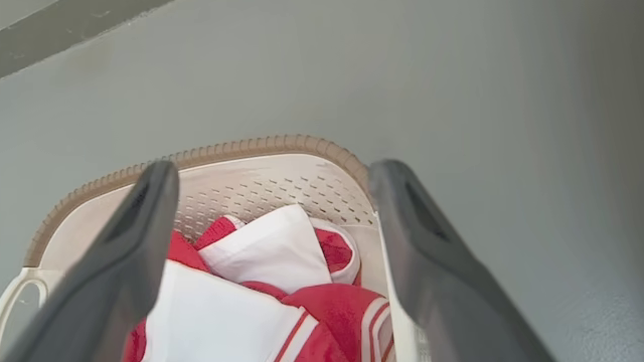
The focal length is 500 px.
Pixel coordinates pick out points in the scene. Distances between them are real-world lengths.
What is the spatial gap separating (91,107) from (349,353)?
1.466ft

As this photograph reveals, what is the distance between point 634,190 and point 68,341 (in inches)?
14.53

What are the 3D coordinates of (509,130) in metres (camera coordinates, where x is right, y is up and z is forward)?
(0.141, 0.039, 0.388)

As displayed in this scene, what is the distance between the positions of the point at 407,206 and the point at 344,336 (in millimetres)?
274

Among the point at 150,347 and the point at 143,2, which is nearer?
the point at 150,347

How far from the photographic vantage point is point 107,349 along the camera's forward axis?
7.1 centimetres

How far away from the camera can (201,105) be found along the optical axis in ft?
1.706

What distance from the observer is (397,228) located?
95 millimetres

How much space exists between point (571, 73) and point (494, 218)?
0.122 m

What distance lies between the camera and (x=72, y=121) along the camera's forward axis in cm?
60.0

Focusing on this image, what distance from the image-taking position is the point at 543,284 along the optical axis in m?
0.353

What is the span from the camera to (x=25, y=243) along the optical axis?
1.869ft

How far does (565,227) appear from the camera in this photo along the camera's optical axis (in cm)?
35.7

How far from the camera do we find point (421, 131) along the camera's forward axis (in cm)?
41.4

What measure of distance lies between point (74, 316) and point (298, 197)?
0.307 meters

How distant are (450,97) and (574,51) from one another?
0.305 feet

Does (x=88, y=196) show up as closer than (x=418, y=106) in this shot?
Yes

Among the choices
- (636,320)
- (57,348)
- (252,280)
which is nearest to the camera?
(57,348)

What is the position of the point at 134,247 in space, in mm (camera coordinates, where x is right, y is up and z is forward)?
(-31, -11, 81)

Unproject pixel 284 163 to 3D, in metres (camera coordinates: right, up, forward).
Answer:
(-0.024, 0.012, 0.320)

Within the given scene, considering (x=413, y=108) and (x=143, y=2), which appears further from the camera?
(x=143, y=2)

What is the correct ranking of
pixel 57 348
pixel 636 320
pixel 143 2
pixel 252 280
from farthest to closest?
1. pixel 143 2
2. pixel 252 280
3. pixel 636 320
4. pixel 57 348

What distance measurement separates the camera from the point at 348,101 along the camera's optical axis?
1.473 ft
